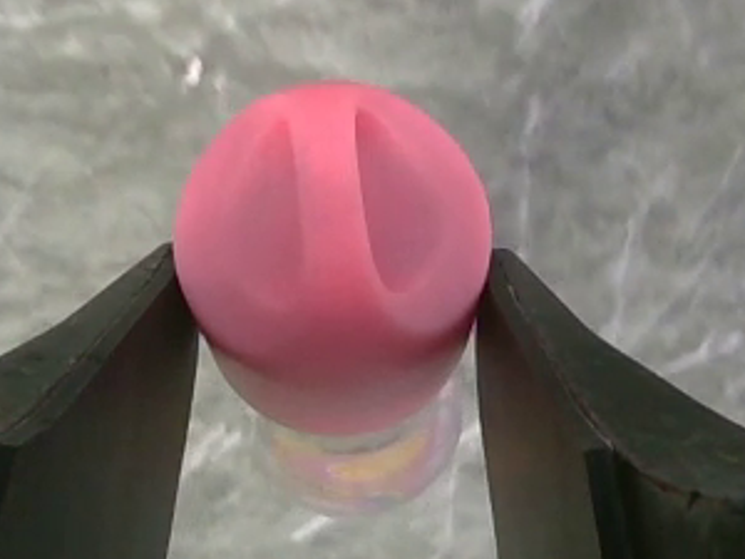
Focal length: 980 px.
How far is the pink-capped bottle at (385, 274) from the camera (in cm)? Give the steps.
Real size ~ 3.9 cm
Opposite edges: (215, 354), (490, 226)
Apparent size = sqrt((490 - 215)**2 + (354 - 226)**2) = 303 px
Distance from the camera = focal length * real size / apparent size = 980 * 3.9 / 303 = 12.6 cm
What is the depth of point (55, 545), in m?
0.082
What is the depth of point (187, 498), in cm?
29.6
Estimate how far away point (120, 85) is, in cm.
24.3
